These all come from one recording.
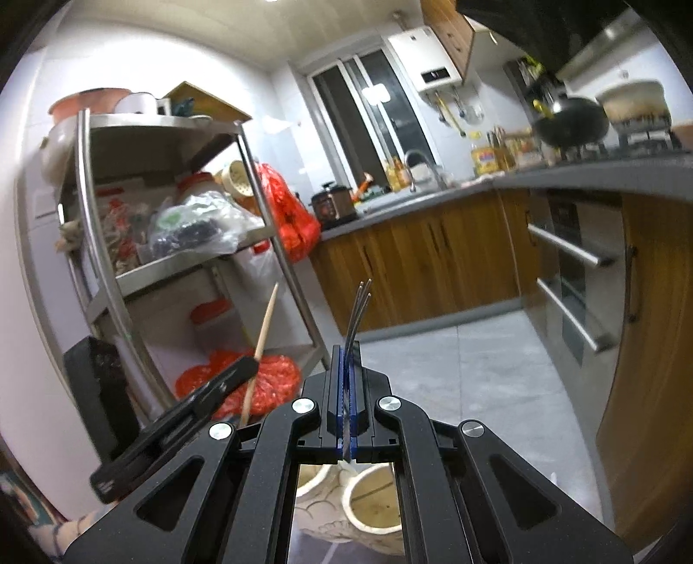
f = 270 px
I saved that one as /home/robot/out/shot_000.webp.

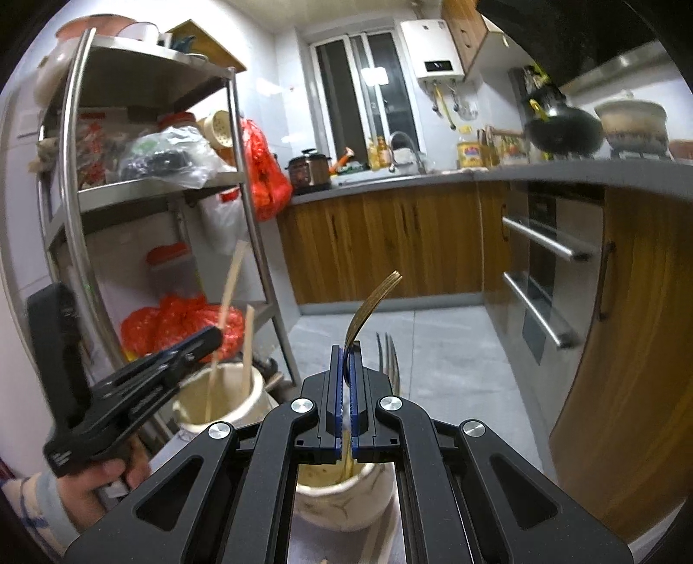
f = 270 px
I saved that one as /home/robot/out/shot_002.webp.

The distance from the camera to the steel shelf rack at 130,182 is 0.35 m.
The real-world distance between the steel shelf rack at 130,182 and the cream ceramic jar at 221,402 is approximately 0.45 m.
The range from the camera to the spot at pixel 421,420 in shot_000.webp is 0.07 m.
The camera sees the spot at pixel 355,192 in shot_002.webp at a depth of 1.41 m.
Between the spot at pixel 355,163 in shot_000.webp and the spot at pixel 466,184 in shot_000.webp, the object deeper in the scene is the spot at pixel 355,163 in shot_000.webp.
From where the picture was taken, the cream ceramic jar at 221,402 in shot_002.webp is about 0.20 m away.
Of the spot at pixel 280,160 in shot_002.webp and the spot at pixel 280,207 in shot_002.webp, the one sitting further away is the spot at pixel 280,160 in shot_002.webp.
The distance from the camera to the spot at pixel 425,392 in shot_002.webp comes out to 0.96 m.
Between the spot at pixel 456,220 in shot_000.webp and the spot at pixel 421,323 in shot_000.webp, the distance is 0.66 m.
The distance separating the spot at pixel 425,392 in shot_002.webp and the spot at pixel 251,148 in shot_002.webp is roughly 1.41 m.
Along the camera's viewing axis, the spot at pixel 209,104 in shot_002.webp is 0.96 m out.
